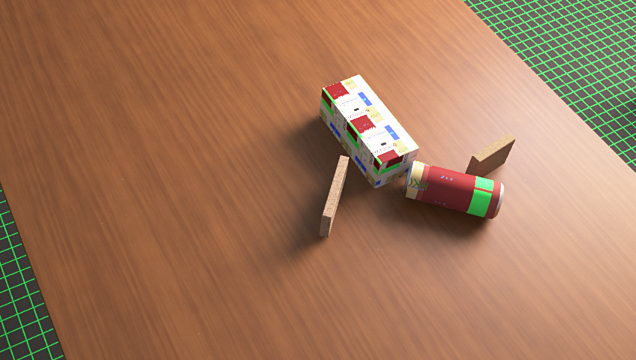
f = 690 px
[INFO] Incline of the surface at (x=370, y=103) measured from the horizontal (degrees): 0
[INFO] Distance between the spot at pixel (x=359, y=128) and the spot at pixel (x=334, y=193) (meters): 0.116
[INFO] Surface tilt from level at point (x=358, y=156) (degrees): 90
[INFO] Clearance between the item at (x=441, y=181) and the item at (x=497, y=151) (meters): 0.008
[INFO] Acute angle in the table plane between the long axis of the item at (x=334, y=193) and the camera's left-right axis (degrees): 76
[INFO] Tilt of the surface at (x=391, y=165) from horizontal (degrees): 90
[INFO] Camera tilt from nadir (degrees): 37
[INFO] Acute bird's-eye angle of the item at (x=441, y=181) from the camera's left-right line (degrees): 15
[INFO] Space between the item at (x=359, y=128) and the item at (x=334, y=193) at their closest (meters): 0.028
